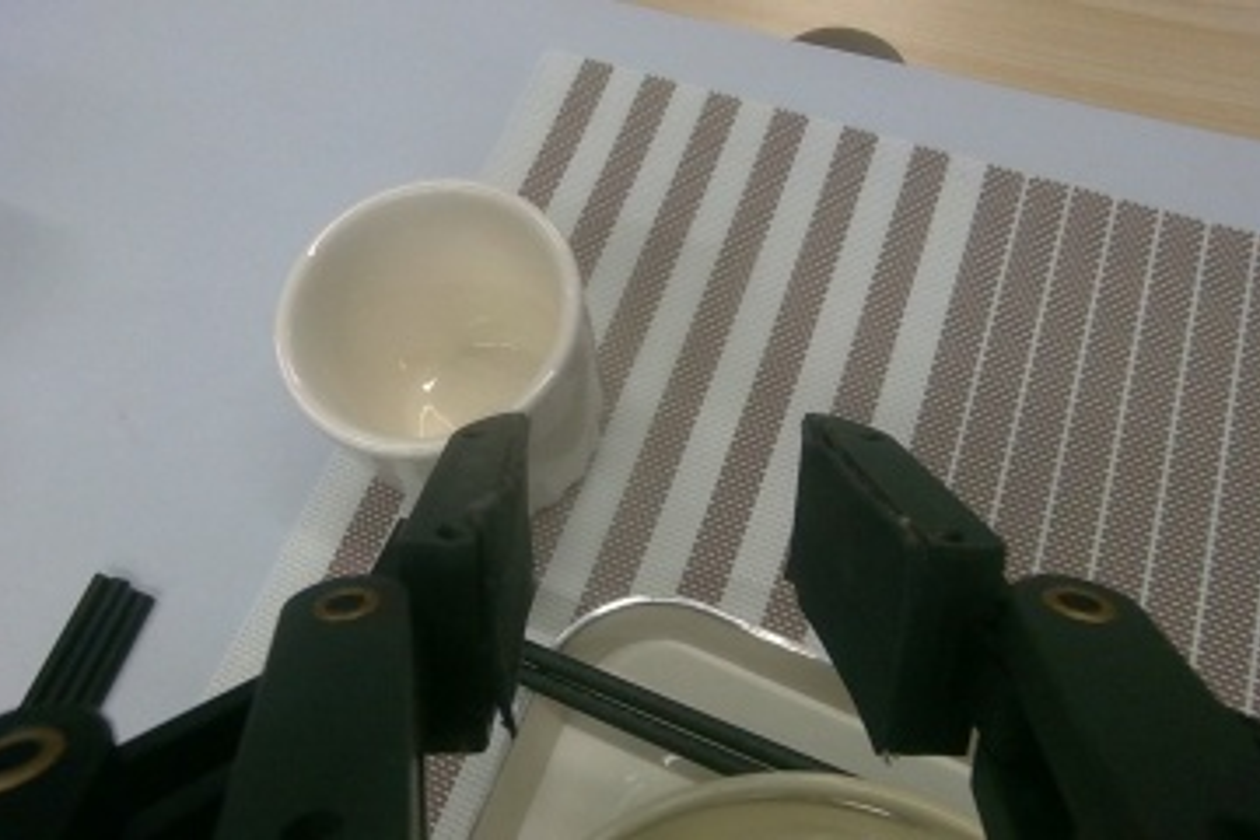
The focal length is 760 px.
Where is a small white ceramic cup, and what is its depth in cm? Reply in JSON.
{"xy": [432, 320], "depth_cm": 20.2}
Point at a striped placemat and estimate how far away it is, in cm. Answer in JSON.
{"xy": [1083, 341], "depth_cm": 21.2}
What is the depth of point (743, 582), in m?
0.20
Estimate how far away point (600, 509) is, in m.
0.21
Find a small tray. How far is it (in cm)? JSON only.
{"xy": [575, 775], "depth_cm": 18.2}
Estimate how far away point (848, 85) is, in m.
0.25
